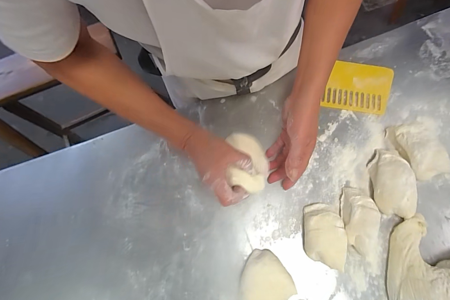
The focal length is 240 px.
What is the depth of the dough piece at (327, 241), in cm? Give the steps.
Edges: (326, 204), (326, 265)
Actual span ≈ 10.7 cm
Apparent span = 265 - 204 = 61 px
Distance from the camera = focal length · actual span / apparent span = 240 · 10.7 / 61 = 42.1 cm
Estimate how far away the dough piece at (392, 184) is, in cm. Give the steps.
Edges: (388, 150), (398, 217)
Actual span ≈ 12.4 cm
Apparent span = √((398 - 388)² + (217 - 150)²) = 68 px
Distance from the camera = focal length · actual span / apparent span = 240 · 12.4 / 68 = 43.8 cm
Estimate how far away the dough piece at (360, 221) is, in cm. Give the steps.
Edges: (345, 186), (365, 257)
Actual span ≈ 13.1 cm
Apparent span = √((365 - 345)² + (257 - 186)²) = 74 px
Distance from the camera = focal length · actual span / apparent span = 240 · 13.1 / 74 = 42.5 cm
